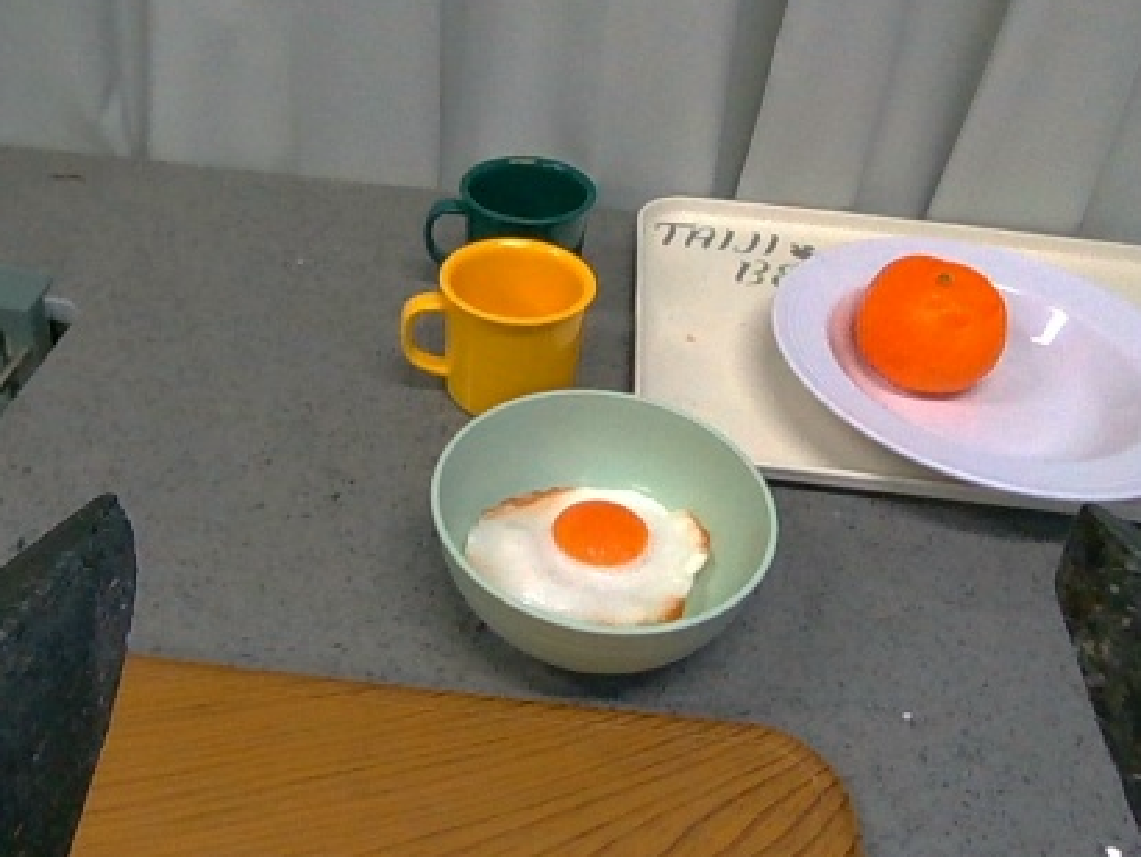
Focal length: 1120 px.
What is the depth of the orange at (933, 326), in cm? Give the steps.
Real size ≈ 7.2 cm
Edges: (867, 293), (999, 359)
Size in the image = √((999 - 867)² + (359 - 293)²) = 148 px
Distance = focal length × real size / size in the image = 1120 × 7.2 / 148 = 54.5 cm
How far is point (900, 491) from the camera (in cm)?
52.8
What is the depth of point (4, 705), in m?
0.076
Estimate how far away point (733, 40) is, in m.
0.695
